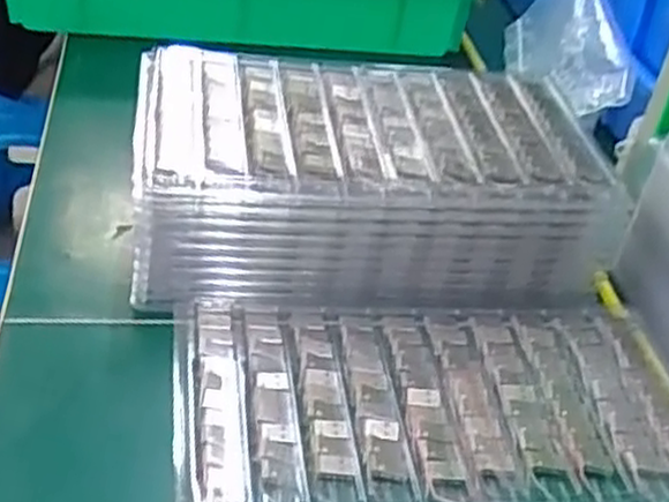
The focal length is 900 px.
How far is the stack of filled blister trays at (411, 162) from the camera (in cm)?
59.8
